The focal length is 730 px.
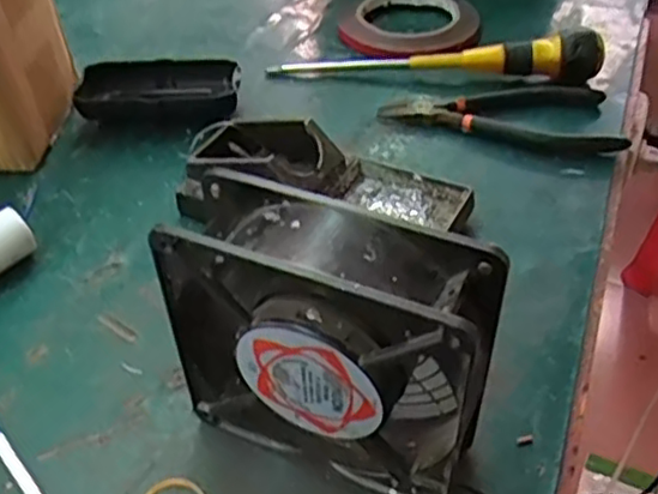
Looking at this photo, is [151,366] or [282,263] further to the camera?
[151,366]

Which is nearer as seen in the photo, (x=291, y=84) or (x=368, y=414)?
(x=368, y=414)

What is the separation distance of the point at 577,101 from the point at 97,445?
383 millimetres

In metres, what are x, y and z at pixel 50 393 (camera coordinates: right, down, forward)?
(-0.133, 0.070, 0.350)

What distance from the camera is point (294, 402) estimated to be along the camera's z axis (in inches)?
11.30

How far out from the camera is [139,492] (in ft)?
1.02

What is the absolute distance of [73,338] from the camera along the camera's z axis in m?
0.38

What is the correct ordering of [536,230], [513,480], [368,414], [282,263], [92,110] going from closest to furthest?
[282,263] → [368,414] → [513,480] → [536,230] → [92,110]

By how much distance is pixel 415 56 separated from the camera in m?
0.54

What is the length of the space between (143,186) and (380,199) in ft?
0.49

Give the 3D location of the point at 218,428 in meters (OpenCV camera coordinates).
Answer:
(-0.050, 0.082, 0.330)

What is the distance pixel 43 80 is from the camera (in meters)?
0.49

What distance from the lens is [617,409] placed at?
131.8 cm

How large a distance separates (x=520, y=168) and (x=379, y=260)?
0.25 metres

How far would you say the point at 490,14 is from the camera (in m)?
0.65

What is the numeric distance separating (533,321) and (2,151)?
338 millimetres

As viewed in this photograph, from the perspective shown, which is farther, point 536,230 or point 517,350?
point 536,230

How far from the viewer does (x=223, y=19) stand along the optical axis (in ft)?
2.09

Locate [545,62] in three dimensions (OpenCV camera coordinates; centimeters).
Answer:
(15.4, -13.1, 51.8)

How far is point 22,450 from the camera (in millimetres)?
325

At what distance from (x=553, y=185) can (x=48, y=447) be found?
32.0 centimetres

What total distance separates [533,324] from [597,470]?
0.90 meters

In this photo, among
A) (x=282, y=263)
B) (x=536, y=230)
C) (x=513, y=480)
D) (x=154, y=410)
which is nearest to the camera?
(x=282, y=263)
